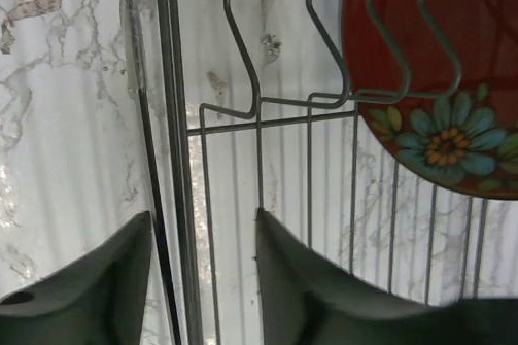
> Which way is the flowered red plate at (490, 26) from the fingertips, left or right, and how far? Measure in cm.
Right: 11.3 cm.
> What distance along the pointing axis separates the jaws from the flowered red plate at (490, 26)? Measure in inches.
About 2.5 in.
